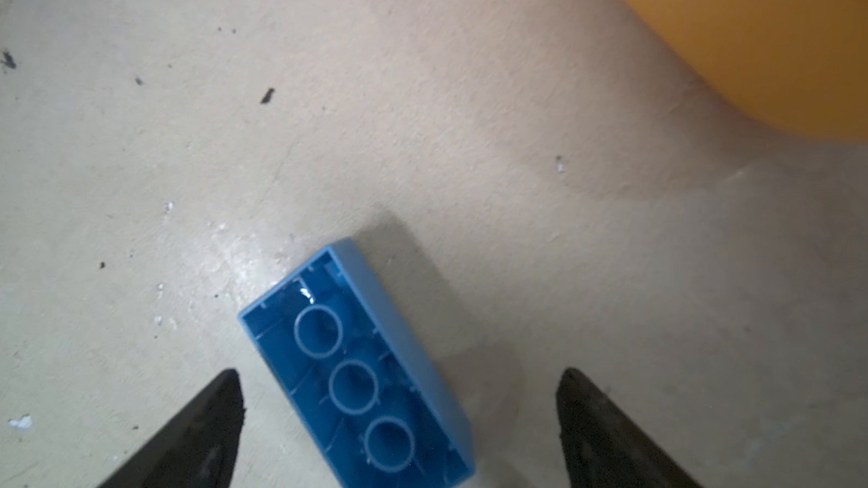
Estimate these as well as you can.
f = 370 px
Where is the upturned blue brick left-right relative to the gripper fingers, and how far? (in centimeters) Answer: left by 1.0
